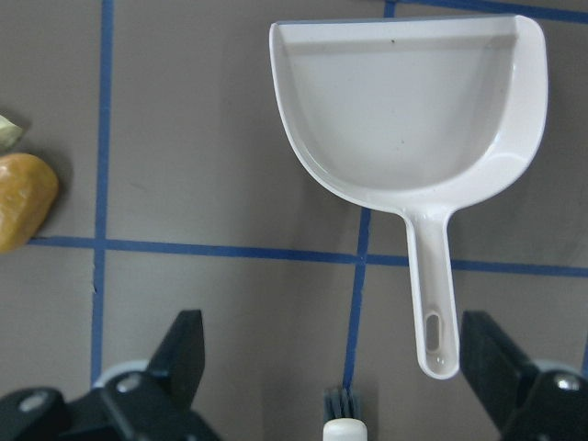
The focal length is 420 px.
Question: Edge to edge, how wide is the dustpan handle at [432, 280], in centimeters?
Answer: Approximately 3.2 centimetres.

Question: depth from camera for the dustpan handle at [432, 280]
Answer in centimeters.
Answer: 33.7 centimetres, roughly.

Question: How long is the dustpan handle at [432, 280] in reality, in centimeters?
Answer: Best guess, 13.3 centimetres.

